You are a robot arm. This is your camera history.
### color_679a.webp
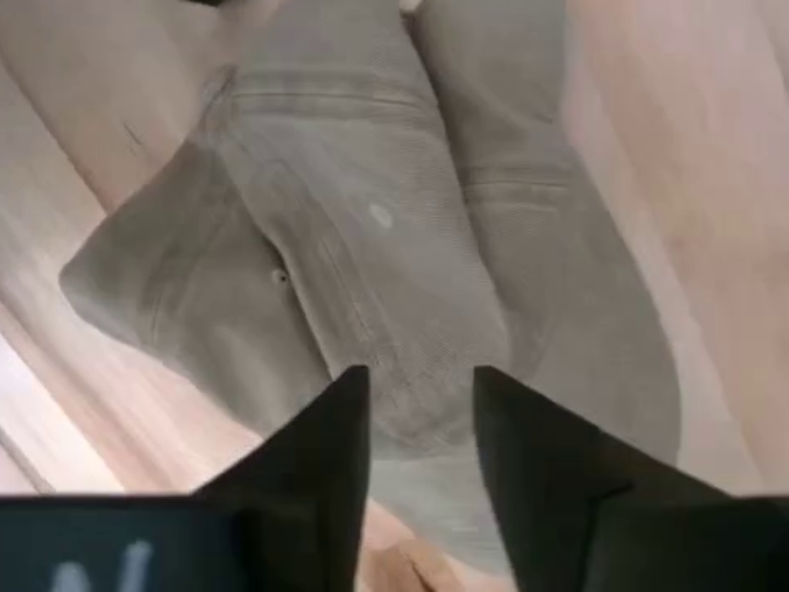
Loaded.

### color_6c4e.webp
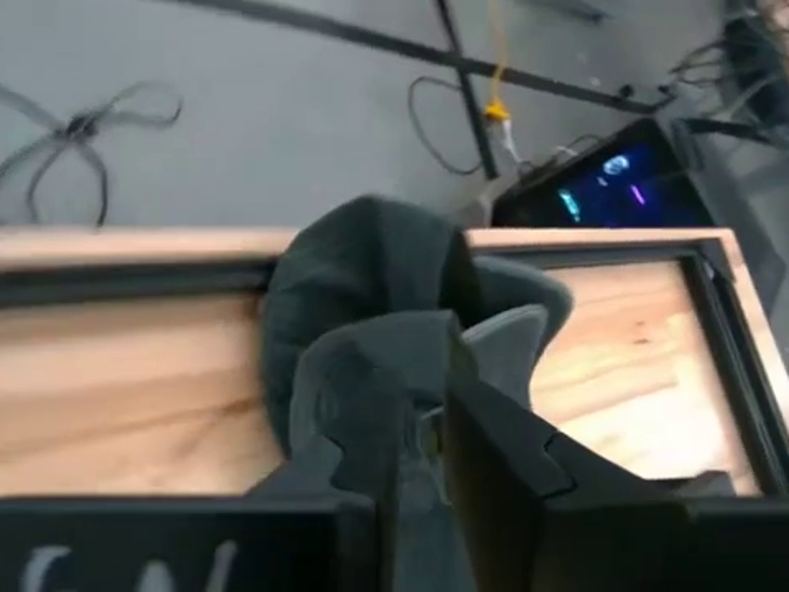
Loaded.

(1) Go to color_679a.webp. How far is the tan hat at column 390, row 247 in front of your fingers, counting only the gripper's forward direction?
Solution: About 7.5 centimetres.
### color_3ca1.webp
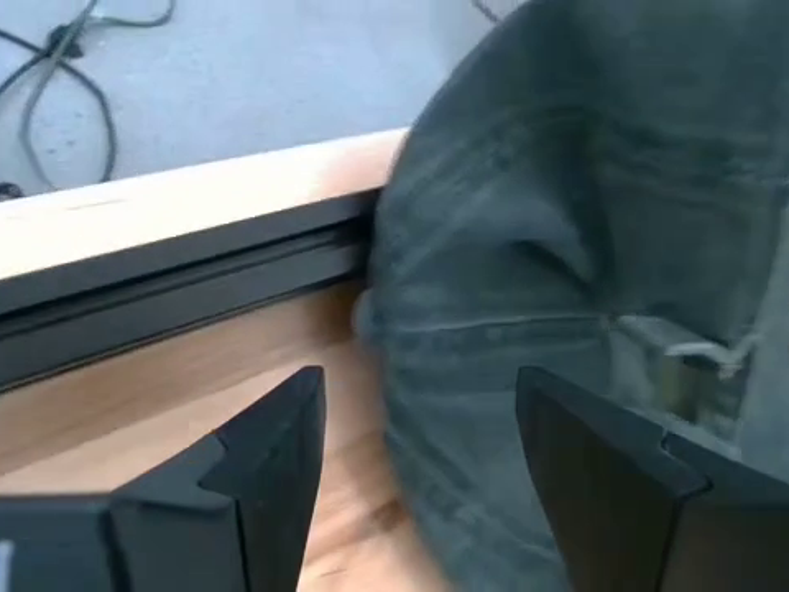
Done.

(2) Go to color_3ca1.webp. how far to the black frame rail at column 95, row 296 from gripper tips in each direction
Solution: 6.9 centimetres left, then 1.8 centimetres up, then 0.8 centimetres forward.
